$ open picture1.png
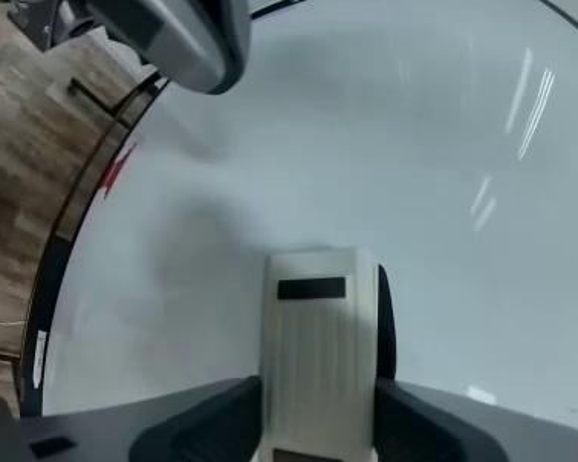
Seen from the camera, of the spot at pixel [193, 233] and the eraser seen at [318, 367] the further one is the spot at pixel [193, 233].
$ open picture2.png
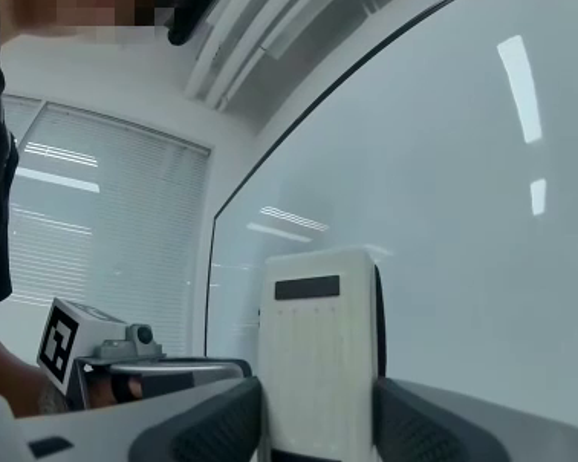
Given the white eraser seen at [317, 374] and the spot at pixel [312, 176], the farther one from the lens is the spot at pixel [312, 176].
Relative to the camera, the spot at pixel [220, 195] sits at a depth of 56.3 inches.
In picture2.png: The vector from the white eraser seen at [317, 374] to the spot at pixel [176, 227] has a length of 52.3 inches.
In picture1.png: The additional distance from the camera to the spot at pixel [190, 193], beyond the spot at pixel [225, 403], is 7.1 inches.
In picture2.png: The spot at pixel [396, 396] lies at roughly 2.5 inches from the camera.
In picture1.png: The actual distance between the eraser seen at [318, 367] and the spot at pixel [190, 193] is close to 8.7 inches.
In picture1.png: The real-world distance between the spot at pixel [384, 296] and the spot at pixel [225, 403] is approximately 3.5 inches.
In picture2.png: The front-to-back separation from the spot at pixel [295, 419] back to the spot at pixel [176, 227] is 46.0 inches.
